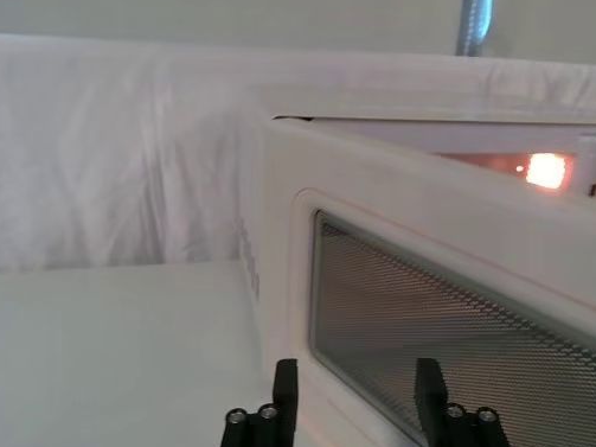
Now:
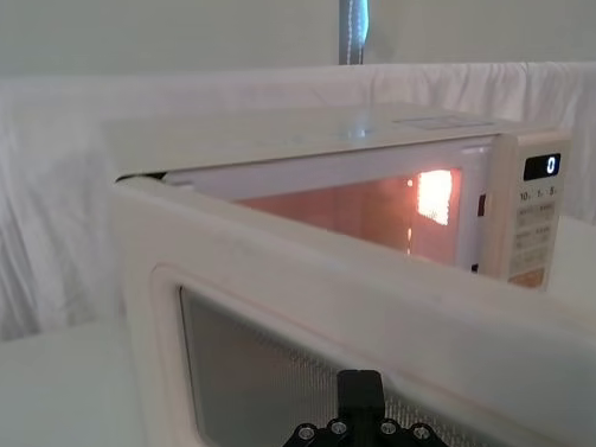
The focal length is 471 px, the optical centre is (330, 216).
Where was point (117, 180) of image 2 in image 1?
[274, 119]
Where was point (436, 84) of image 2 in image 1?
[555, 83]
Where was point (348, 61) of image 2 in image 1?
[466, 54]
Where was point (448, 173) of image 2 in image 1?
[562, 159]
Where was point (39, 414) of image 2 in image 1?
[167, 324]
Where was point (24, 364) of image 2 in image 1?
[154, 285]
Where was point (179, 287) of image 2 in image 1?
[317, 211]
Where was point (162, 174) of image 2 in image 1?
[310, 119]
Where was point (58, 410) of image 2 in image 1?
[181, 324]
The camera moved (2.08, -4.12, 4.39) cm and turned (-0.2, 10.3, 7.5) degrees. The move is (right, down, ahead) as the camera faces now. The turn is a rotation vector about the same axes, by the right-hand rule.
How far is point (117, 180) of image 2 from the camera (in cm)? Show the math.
Same point in image 1: (274, 119)
Lens distortion: small
Corrected for the turn = (274, 119) rotated by (0.2, -10.3, -7.5) degrees = (172, 127)
Shift in x = 172 − 117 = 55 px
Pixels from centre = 172 − 330 = -158 px
Depth = (focal length × move right − pixels from centre × move ahead) ÷ shift = (471 × 2.08 − (-158) × 4.39) ÷ 55 = (979.68 − (-693.62)) ÷ 55 = 1673.3 ÷ 55 = 30.4 cm
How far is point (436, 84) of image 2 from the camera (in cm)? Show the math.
Same point in image 1: (555, 83)
Lens distortion: small
Corrected for the turn = (555, 83) rotated by (0.2, -10.3, -7.5) degrees = (441, 68)
Shift in y = 68 − 84 = -16 px
Pixels from centre = 68 − 216 = -148 px
Depth = (focal length × move down − pixels from centre × move ahead) ÷ shift = (471 × (-4.12) − (-148) × 4.39) ÷ (-16) = (-1940.52 − (-649.72)) ÷ (-16) = -1290.8 ÷ (-16) = 80.7 cm
